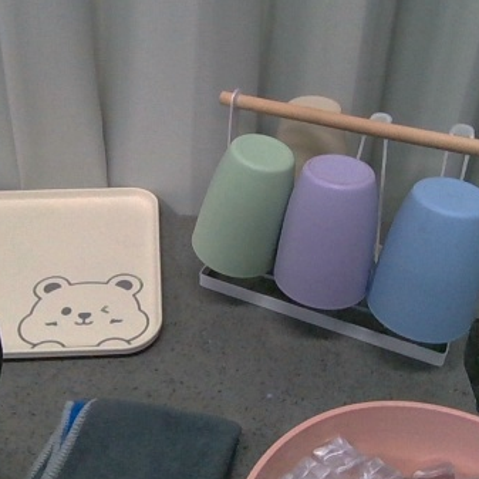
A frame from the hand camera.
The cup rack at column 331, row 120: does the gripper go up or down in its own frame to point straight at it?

down

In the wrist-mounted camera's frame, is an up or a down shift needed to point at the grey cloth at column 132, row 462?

down

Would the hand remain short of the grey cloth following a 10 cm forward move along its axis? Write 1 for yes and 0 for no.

1

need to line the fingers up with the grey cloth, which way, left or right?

left

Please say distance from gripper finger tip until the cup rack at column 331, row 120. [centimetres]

about 41.8 cm

